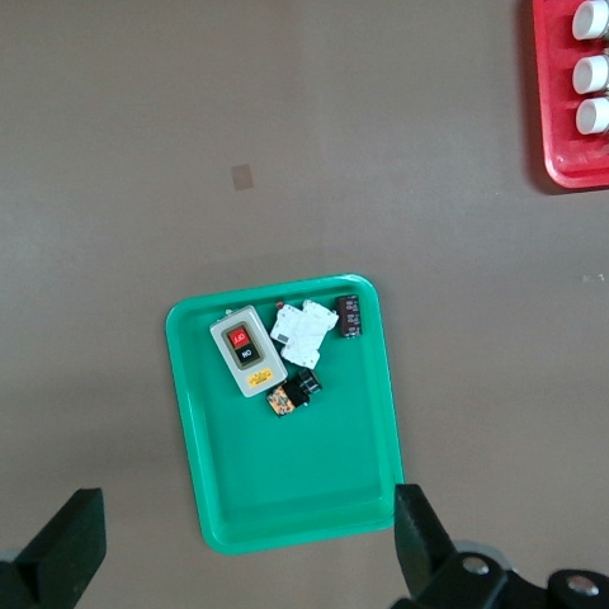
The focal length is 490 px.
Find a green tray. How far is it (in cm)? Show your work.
Location: (311, 475)
Edges: (267, 287), (307, 541)
Apparent size = sqrt((307 - 267)**2 + (541 - 287)**2) = 257 px
Real size ~ 32.9 cm
Distance from the camera = focal length * real size / apparent size = 490 * 32.9 / 257 = 62.7 cm
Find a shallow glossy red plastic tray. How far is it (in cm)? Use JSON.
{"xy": [579, 161], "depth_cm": 63.3}
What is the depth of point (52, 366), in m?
0.628
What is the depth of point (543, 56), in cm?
61.1
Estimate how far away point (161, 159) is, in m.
0.612
